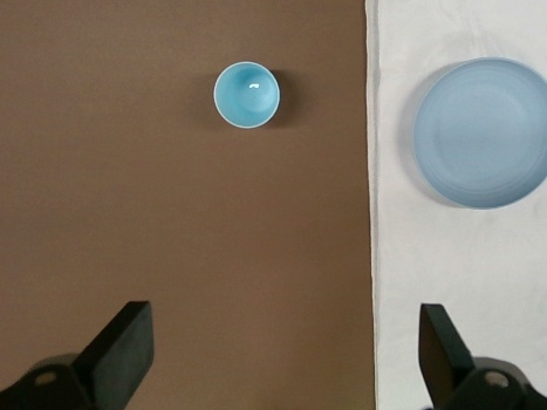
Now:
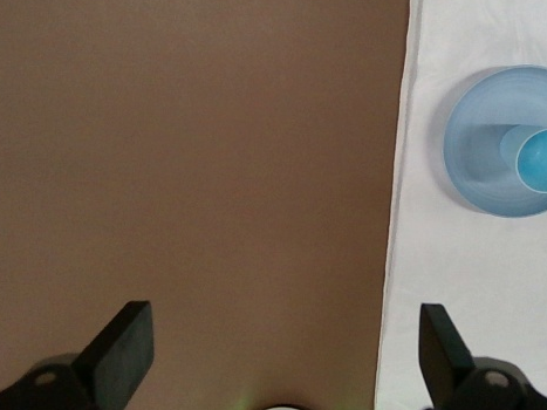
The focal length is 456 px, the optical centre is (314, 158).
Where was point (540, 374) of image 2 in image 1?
[538, 365]
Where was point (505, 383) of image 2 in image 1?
on the gripper
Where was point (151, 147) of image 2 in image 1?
[124, 175]
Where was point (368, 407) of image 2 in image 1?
out of view
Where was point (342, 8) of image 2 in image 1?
[301, 20]
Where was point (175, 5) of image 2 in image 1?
[136, 32]
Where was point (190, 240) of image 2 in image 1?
[172, 267]
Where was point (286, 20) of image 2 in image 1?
[247, 37]
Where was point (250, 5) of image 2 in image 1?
[210, 25]
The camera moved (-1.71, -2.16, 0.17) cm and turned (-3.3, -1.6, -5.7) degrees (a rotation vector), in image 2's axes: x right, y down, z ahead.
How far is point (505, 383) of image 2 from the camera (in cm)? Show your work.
In image 1: it moves with the camera, so can't triangulate
Estimated depth ≈ 10.2 cm
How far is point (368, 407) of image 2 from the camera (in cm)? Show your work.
In image 1: out of view, so can't triangulate
Estimated depth ≈ 70.4 cm
